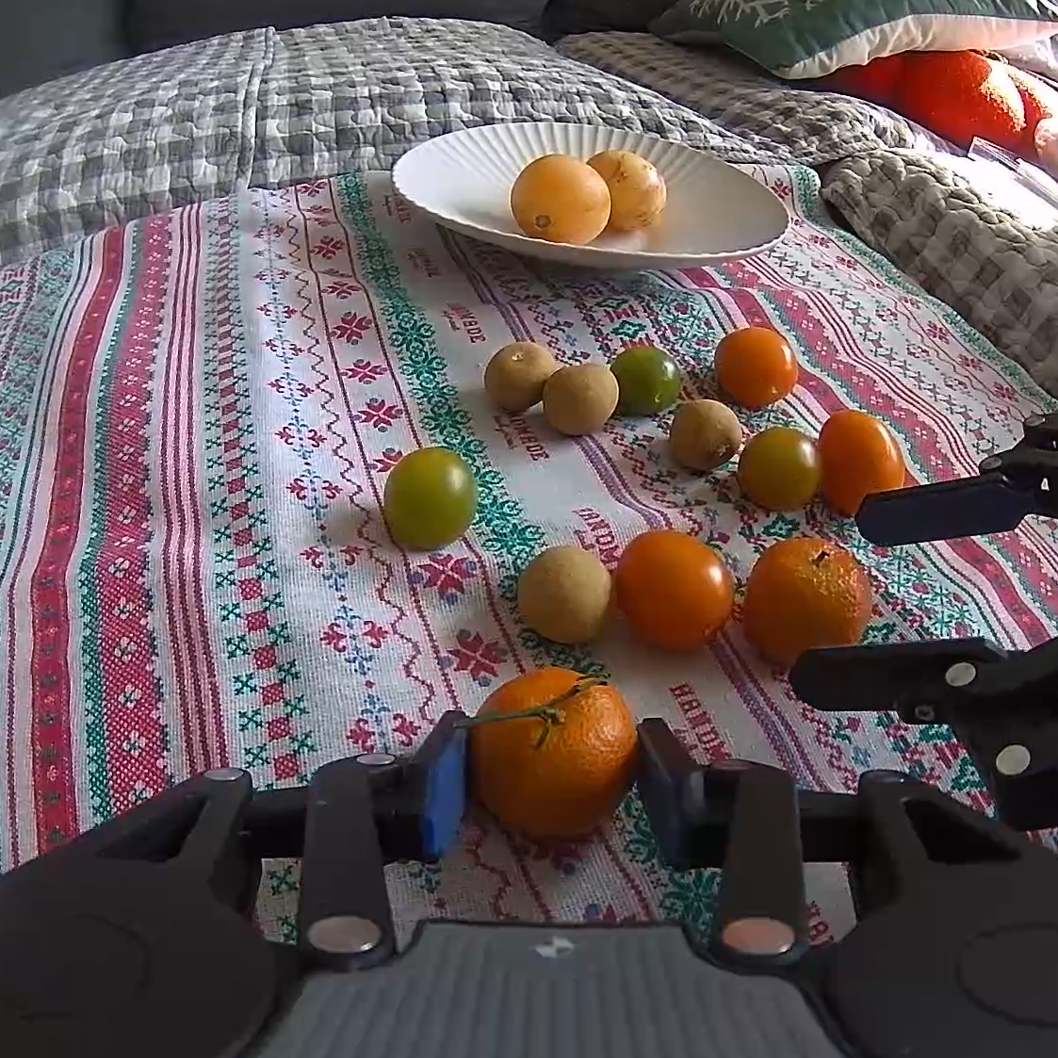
Of the white ribbed plate seen at [456, 177] and the orange tomato seen at [675, 590], the one in front from the camera's view is the orange tomato.
The width across the orange tomato seen at [675, 590] works out to 3.4 cm.
Measured across, the tan round fruit seen at [565, 585] comes to 2.5 cm.
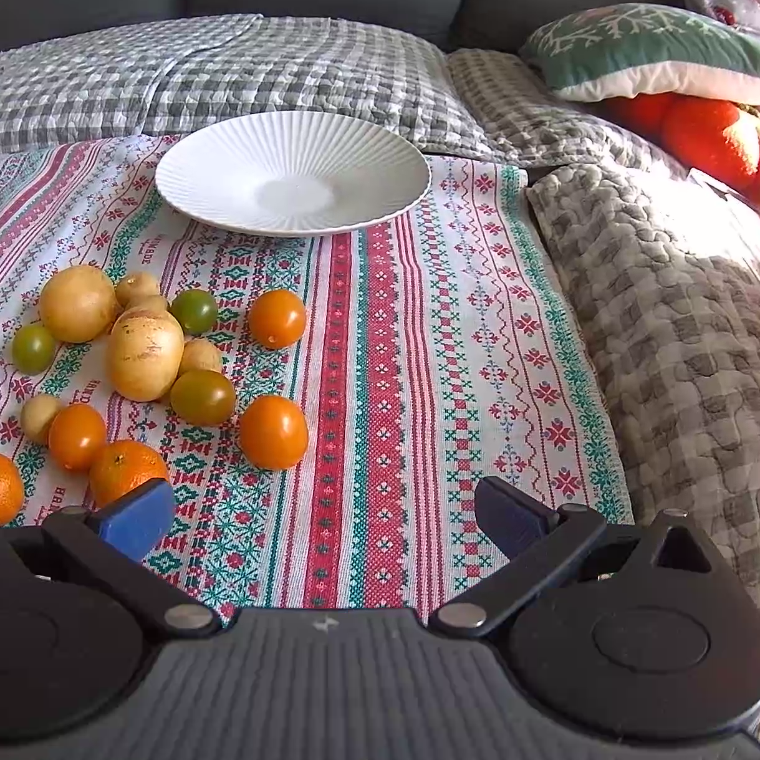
Of the patterned cloth seen at [440, 367] and the white ribbed plate seen at [288, 173], the one in front from the camera's view is the patterned cloth.
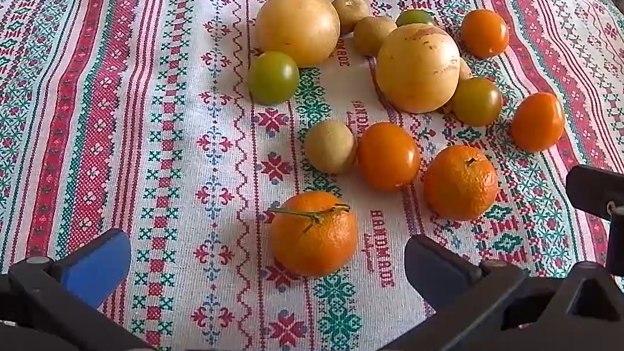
Of the orange tomato seen at [387, 152] and the tan round fruit seen at [297, 23], the one in front from the camera's view is the orange tomato.
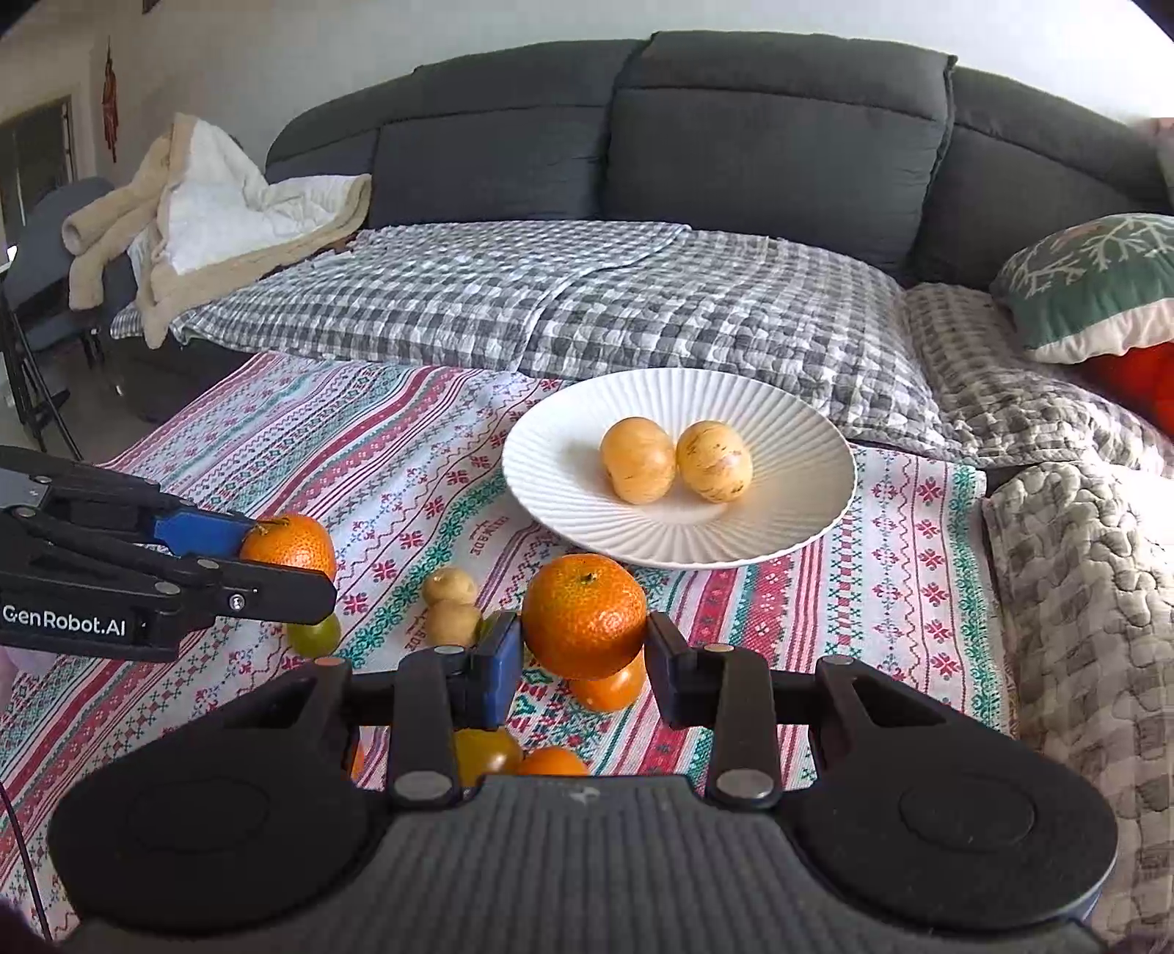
Of the patterned cloth seen at [393, 455] and the tan round fruit seen at [633, 452], the one in front from the camera's view is the tan round fruit.
